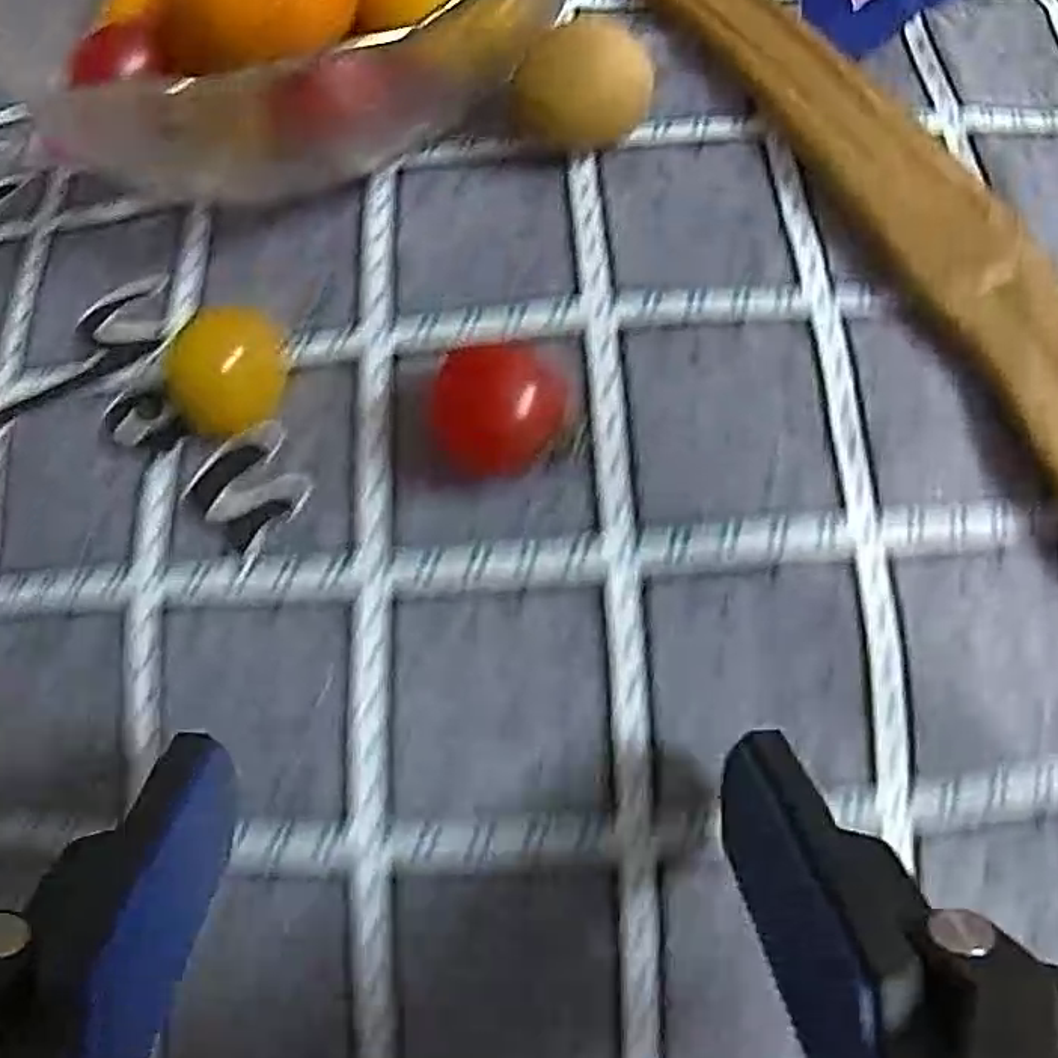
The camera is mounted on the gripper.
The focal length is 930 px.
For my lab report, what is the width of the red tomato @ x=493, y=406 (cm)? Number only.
2.3
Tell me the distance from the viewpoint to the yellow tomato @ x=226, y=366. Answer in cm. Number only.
14.6
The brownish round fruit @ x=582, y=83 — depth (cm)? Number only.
15.3
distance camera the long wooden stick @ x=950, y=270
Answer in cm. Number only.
14.2
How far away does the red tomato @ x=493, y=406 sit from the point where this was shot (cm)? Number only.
13.6
